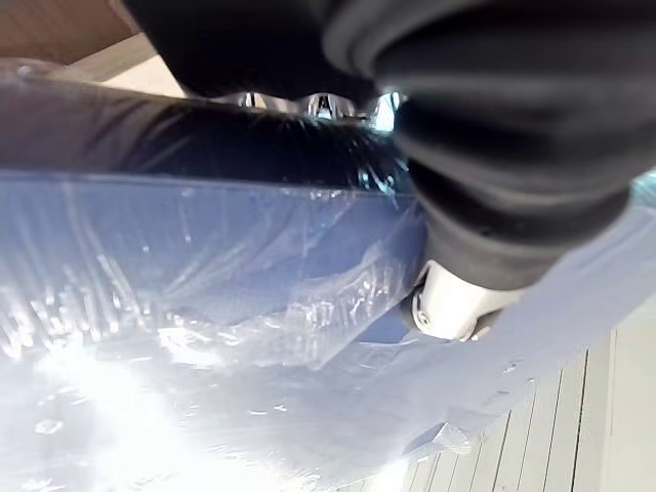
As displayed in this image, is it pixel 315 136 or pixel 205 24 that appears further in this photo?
pixel 315 136

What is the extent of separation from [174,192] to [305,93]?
0.113 ft

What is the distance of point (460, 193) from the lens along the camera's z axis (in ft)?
0.211

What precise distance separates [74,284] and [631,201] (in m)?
0.151

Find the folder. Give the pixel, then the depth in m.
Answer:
[204,308], 0.080 m

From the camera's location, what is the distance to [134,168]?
59 mm

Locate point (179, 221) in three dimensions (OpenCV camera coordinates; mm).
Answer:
(-33, -7, 65)

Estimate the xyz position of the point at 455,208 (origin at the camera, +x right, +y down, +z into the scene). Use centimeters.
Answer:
(2.5, -1.0, 6.6)

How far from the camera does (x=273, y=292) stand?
82 mm

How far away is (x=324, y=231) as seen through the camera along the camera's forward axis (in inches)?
2.94

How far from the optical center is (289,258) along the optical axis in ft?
0.251

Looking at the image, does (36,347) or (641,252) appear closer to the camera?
(36,347)

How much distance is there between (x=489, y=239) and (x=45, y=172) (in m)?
0.085

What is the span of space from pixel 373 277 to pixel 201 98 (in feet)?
0.199

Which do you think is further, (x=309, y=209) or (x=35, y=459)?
(x=35, y=459)

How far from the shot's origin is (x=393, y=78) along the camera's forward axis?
52mm

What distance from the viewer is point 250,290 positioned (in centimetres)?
8.0

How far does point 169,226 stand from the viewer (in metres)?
0.065
